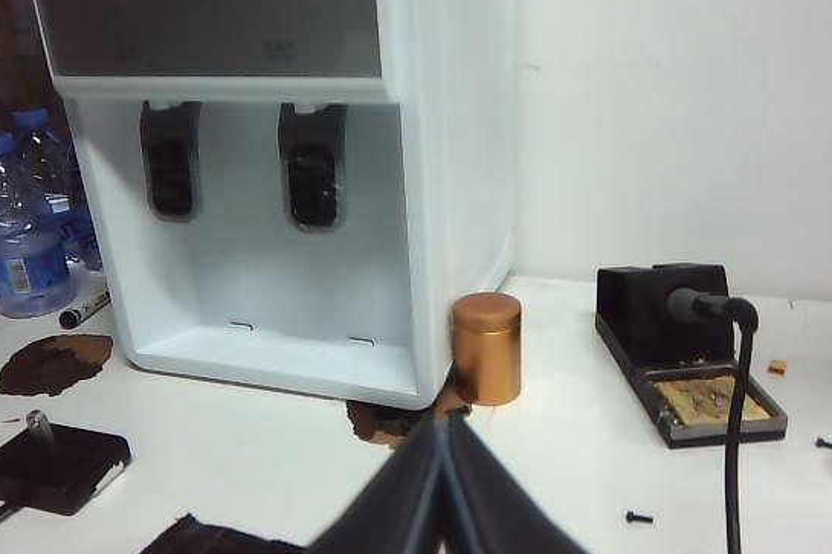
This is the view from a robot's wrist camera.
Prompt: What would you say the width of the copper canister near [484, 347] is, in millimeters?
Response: 47 millimeters

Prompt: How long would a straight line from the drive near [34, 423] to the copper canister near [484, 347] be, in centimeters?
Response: 27.3 centimeters

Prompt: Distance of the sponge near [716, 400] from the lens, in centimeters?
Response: 44.0 centimeters

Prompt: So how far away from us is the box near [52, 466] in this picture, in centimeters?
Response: 39.6 centimeters

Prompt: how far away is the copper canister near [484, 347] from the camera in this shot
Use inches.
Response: 17.8 inches

